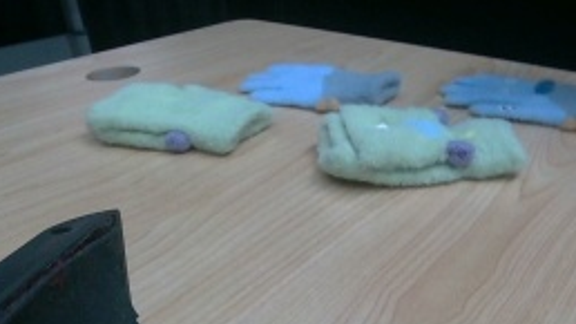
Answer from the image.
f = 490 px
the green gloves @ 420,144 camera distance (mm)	262
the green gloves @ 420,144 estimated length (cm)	11.8
